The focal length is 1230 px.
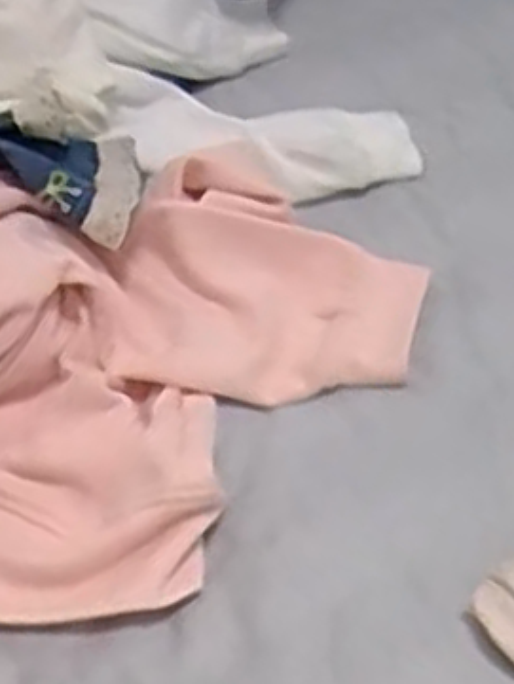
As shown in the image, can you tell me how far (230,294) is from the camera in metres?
0.74

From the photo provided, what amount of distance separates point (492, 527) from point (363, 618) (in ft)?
0.26

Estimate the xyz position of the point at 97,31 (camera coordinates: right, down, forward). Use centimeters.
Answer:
(-11.4, -22.4, 88.6)

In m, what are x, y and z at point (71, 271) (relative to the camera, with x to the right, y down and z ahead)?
(-0.099, -0.038, 0.673)

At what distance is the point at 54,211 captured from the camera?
715 mm

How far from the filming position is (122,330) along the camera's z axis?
0.72 m

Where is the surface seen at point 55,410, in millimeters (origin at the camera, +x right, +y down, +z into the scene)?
(-109, 37, 691)

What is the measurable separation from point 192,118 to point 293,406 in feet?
0.82

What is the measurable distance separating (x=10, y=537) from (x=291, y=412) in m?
0.17

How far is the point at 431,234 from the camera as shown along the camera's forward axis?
0.78 meters

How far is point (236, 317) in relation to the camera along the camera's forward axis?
72.7 cm

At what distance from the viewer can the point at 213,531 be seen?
2.139ft

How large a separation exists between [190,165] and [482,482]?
0.26 metres

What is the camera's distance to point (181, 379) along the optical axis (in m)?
0.70

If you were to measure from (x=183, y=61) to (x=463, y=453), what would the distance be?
0.39 metres

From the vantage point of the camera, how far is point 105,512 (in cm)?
67.1

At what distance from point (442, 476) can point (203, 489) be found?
12.7 centimetres

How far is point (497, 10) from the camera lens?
0.93m
